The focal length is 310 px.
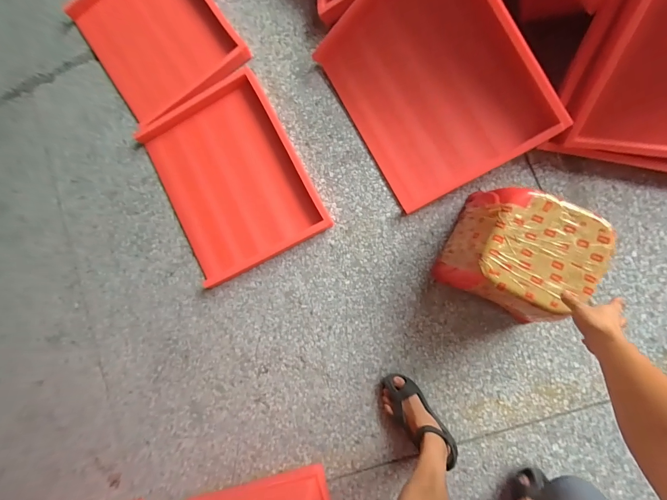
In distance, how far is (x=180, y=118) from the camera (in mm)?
1058

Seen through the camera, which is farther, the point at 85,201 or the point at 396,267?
the point at 85,201

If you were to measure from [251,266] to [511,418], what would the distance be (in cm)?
89.3

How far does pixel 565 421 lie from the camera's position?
84.8cm

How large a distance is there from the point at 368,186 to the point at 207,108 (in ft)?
2.000

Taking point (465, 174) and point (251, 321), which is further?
point (251, 321)

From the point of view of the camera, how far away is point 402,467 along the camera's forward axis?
90.4 cm

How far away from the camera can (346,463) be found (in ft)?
3.025

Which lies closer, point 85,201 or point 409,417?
point 409,417

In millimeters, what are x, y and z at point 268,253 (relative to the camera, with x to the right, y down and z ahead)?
(-213, 10, 1020)

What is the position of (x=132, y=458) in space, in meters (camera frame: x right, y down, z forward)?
(-0.653, 0.680, 1.014)

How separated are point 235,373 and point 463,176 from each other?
0.921m

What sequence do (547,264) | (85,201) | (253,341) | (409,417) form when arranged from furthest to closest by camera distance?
(85,201)
(253,341)
(409,417)
(547,264)

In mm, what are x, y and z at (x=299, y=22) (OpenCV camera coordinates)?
(-112, -761, 1042)

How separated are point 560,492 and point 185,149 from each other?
124.7 cm

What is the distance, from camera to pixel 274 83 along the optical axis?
3.448 feet

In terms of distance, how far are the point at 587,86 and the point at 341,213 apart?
0.695 meters

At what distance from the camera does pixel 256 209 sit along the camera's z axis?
3.338 ft

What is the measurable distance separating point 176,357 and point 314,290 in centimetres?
52.3

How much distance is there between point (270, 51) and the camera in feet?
3.465

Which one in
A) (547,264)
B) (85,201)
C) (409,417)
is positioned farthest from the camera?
(85,201)

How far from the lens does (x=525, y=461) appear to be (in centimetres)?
85.6

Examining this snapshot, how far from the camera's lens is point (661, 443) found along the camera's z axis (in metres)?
0.321
